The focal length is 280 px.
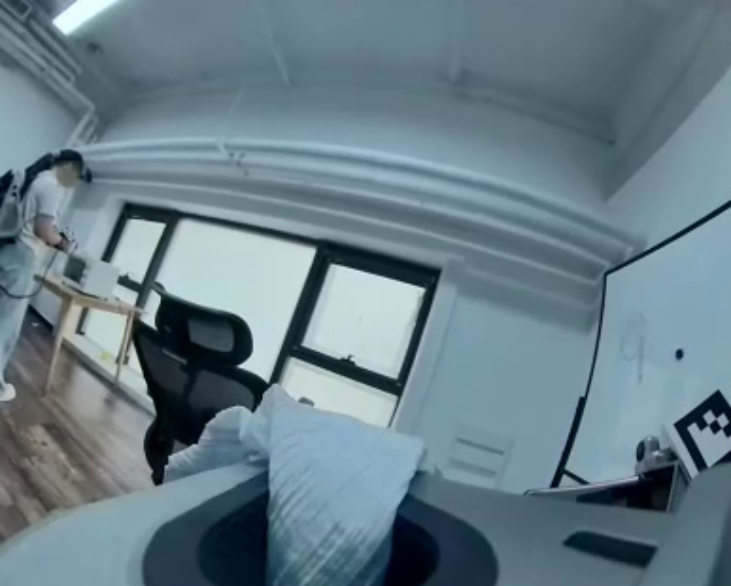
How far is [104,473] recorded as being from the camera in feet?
2.788

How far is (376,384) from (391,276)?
0.784m

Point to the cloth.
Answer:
(331, 498)

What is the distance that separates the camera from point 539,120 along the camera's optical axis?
6.331 feet

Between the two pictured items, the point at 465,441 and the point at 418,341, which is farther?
the point at 418,341

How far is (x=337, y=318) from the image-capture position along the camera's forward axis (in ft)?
6.971

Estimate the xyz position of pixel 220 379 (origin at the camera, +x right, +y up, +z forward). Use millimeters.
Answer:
(-365, -221, 642)

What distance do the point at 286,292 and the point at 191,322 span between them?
1601mm

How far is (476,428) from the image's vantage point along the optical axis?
5.205 feet

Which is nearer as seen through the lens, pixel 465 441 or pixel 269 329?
pixel 465 441

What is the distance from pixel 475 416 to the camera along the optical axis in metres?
1.606

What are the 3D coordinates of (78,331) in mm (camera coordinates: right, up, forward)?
(-3176, -400, 2174)

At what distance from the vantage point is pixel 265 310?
216.8cm

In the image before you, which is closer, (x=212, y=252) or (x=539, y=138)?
(x=539, y=138)

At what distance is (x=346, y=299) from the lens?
2154 mm

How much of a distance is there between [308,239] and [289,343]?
0.850 metres

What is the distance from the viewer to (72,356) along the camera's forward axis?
1774mm

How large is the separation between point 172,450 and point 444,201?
1761 mm
